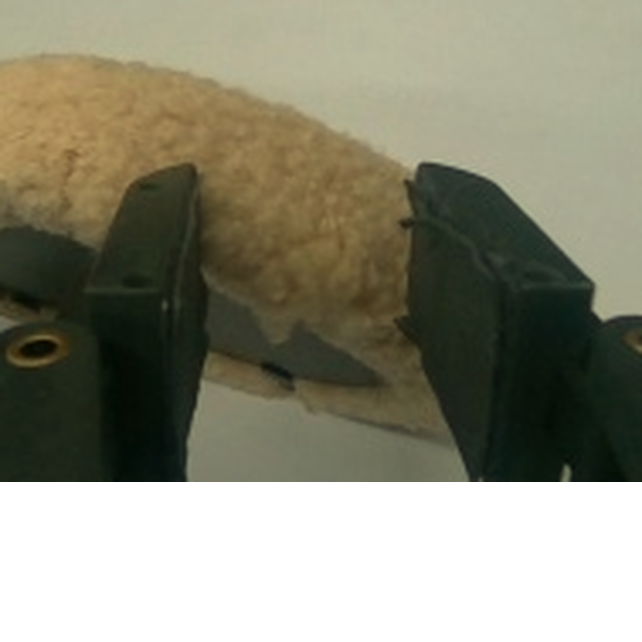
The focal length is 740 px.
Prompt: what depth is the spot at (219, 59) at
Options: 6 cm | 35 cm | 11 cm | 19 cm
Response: 35 cm

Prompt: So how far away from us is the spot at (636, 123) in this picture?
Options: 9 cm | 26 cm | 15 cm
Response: 26 cm

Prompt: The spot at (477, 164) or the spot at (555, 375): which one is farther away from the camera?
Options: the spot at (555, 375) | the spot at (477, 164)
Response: the spot at (477, 164)

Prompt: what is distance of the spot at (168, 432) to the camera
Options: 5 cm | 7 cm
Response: 7 cm

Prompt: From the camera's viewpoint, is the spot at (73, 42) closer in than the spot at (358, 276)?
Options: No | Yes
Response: No

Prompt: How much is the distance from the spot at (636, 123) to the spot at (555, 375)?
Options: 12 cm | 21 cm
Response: 21 cm

